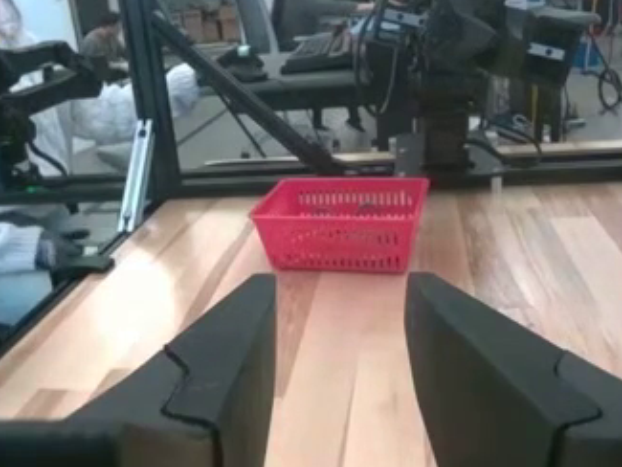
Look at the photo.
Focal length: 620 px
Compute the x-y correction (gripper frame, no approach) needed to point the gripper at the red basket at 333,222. Right 31 mm and down 160 mm.
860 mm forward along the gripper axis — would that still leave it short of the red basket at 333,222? No.
